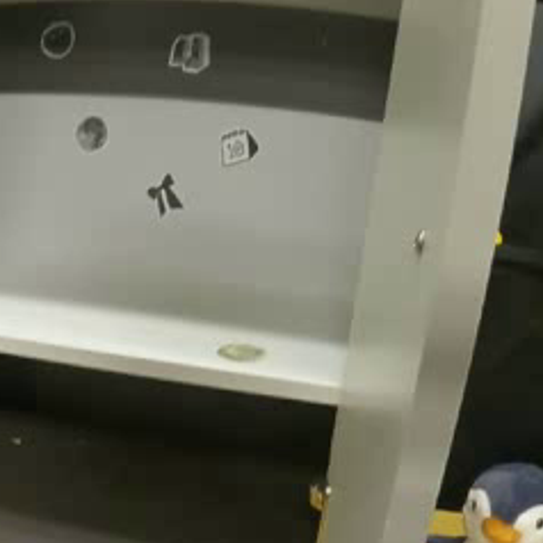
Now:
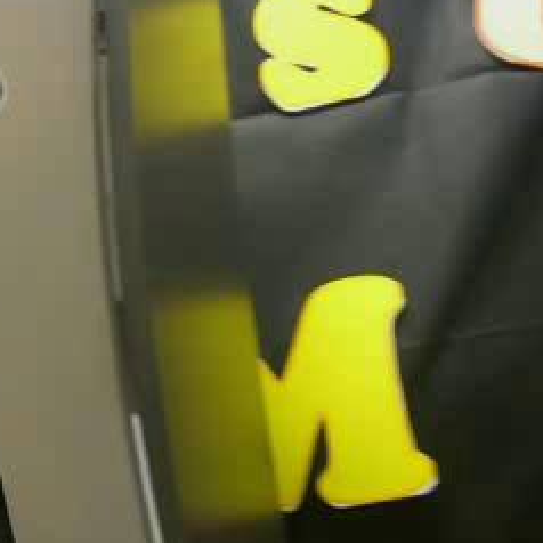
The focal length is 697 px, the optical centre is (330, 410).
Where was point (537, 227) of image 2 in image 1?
out of view
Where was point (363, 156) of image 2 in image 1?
out of view
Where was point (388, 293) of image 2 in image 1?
hidden
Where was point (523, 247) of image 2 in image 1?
out of view
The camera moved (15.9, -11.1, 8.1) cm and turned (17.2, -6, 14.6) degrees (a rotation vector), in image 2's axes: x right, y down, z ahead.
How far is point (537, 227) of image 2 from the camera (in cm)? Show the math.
In image 1: out of view, so can't triangulate
Depth by eye ≈ 85.7 cm
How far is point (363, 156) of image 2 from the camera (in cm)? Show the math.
In image 1: out of view, so can't triangulate
Depth by eye ≈ 85.3 cm
